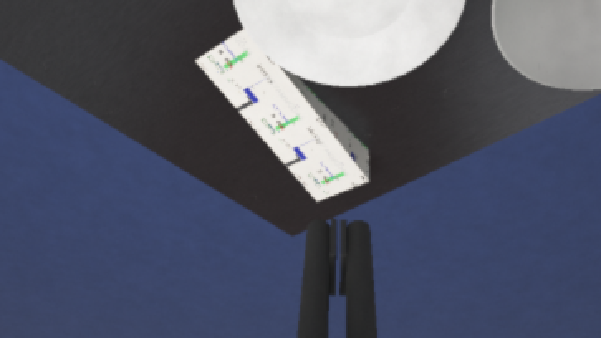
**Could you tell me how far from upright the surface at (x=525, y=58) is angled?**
~31 degrees

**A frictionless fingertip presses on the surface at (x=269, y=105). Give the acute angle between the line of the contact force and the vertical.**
~13 degrees

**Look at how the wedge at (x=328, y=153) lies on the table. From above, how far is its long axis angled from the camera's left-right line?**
~51 degrees

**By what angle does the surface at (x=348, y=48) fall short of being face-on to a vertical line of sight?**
~23 degrees

